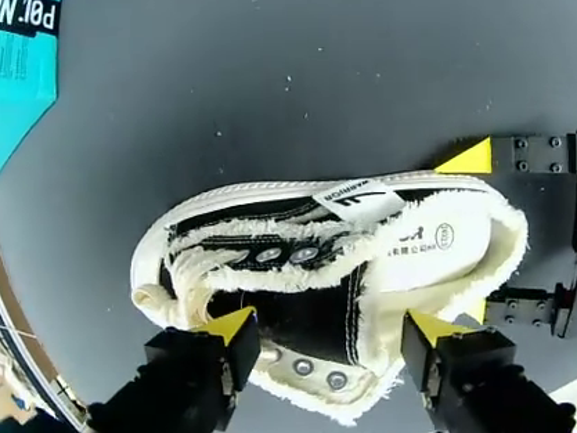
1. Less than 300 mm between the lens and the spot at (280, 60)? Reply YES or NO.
YES.
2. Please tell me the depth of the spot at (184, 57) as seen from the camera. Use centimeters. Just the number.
19.0
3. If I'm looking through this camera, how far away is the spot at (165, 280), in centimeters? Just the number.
17.4
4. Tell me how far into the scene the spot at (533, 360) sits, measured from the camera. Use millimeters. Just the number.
182
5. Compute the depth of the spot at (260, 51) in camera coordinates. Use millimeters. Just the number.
177
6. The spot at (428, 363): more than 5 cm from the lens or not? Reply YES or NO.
YES.
